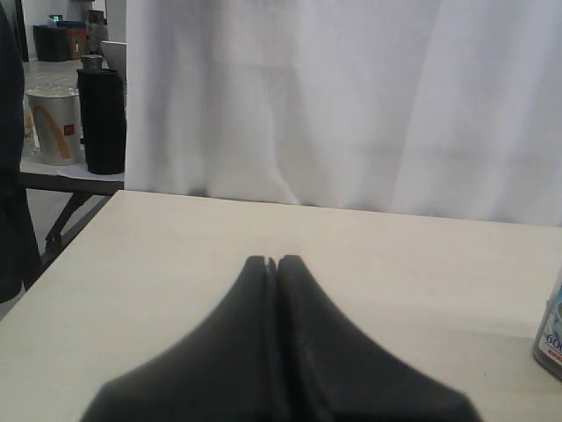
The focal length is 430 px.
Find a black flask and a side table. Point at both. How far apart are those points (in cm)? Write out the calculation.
Black flask: pixel (104, 119), depth ~ 77.6 cm
Side table: pixel (61, 179), depth ~ 78.0 cm
Gap in the image plane ~ 13.2 cm
Depth gap = 78.0 - 77.6 = 0.4 cm
Distance = sqrt(gap in the image plane**2 + depth gap**2) = sqrt(13.2**2 + 0.4**2) = 13.2 cm
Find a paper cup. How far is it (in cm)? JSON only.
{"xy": [54, 127], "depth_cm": 78.2}
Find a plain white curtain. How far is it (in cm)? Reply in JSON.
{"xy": [351, 106], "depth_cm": 64.5}
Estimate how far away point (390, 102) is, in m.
0.643
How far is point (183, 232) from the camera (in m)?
0.596
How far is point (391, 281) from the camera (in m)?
0.528
